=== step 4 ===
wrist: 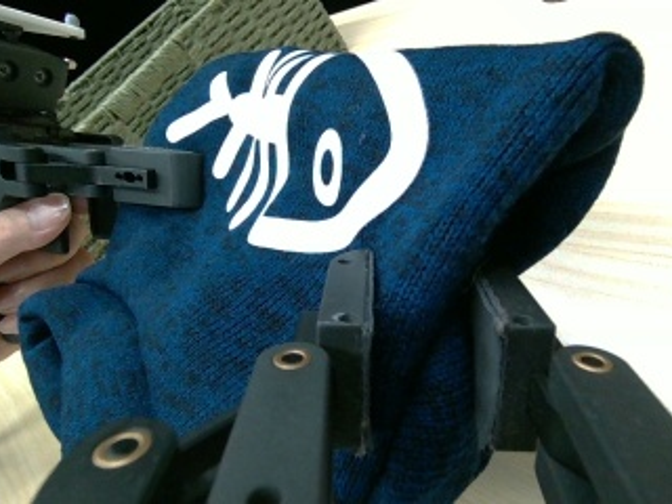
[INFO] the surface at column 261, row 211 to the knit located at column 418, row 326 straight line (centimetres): 9.6
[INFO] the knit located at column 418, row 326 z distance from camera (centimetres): 8.5
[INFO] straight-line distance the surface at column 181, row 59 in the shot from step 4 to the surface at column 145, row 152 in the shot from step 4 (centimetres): 22.9
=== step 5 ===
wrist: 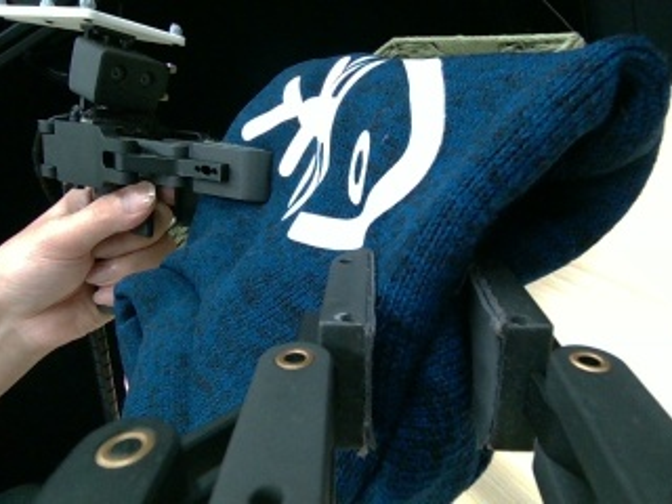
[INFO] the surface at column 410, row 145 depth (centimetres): 12.3
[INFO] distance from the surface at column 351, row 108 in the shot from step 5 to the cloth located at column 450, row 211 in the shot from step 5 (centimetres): 9.2
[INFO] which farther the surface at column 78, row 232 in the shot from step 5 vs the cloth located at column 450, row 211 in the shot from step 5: surface at column 78, row 232 in the shot from step 5
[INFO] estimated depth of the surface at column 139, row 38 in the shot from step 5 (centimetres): 25.6
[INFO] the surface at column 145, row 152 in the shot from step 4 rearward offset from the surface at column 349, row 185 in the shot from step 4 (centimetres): 7.3
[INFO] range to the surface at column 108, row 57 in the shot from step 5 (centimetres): 24.1
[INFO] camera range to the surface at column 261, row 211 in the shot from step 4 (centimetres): 16.6
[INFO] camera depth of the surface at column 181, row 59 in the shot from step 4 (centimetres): 38.9
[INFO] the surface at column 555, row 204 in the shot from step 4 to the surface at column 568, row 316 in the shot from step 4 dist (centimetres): 10.1
